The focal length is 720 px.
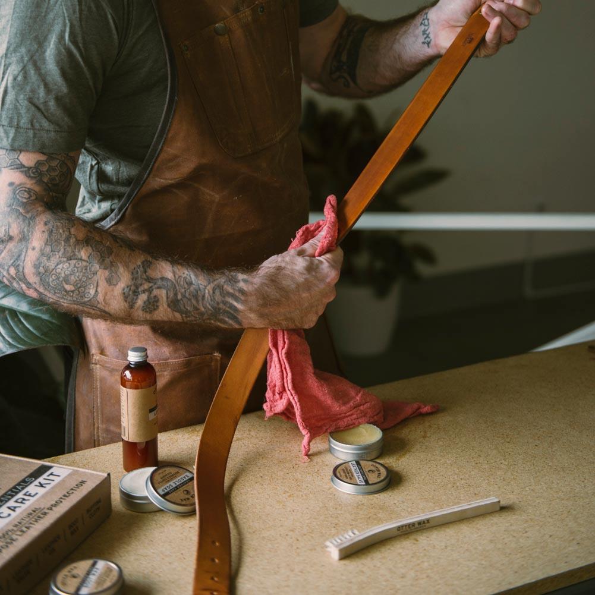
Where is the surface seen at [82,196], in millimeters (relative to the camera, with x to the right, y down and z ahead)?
(-437, -206, 1461)

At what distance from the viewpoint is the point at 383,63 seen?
1.71 meters

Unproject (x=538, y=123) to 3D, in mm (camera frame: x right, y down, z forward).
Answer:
(1487, -1076, 4430)

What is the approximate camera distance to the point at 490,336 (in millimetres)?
4230

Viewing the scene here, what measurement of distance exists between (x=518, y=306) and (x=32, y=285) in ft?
13.2

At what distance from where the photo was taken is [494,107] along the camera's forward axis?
4250mm

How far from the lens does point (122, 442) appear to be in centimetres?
119

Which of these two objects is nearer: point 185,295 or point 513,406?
point 185,295

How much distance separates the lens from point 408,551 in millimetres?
930

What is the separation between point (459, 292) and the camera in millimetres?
4594

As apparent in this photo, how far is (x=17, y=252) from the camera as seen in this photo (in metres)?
1.10

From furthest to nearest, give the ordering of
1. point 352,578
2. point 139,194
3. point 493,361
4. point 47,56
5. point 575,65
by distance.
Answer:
point 575,65 → point 493,361 → point 139,194 → point 47,56 → point 352,578

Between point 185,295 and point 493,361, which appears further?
point 493,361

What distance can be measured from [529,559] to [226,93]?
2.90 feet

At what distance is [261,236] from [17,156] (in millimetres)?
469

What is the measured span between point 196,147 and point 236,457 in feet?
1.75

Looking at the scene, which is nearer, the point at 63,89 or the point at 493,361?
the point at 63,89

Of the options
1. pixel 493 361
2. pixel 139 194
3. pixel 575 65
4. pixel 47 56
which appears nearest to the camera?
pixel 47 56

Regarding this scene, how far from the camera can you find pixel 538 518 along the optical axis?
39.6 inches

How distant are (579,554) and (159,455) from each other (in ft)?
2.15

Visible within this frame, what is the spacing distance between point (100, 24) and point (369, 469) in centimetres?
79

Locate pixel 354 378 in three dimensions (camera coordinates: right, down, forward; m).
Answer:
(0.30, 0.43, 3.79)

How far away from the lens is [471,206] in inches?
174
